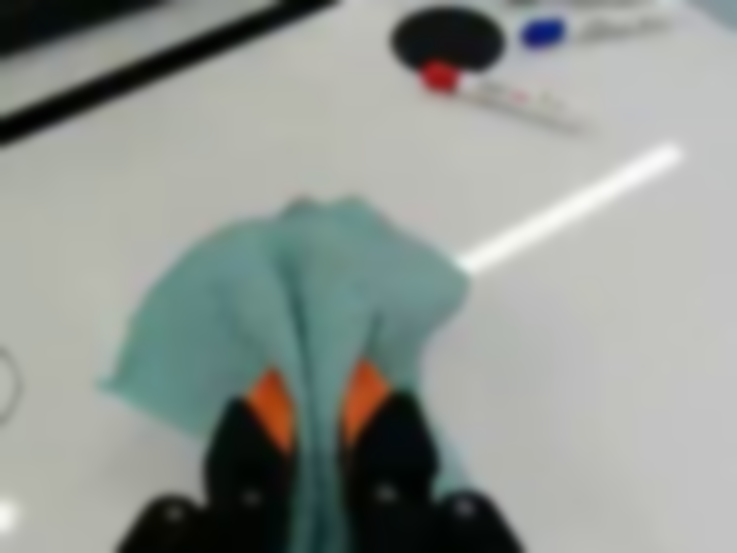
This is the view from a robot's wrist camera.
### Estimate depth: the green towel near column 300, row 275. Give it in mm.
180 millimetres

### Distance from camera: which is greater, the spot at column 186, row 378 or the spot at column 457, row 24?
The spot at column 457, row 24

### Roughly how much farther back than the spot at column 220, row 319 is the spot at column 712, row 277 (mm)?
118 millimetres

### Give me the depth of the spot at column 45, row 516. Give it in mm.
234 millimetres

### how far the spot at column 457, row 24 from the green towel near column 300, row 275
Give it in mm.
339 millimetres

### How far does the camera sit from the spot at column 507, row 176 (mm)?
351 millimetres

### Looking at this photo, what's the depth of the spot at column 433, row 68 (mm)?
384 millimetres

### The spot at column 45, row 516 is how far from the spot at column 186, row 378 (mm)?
130 millimetres

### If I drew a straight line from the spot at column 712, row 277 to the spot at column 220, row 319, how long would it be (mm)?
284 millimetres

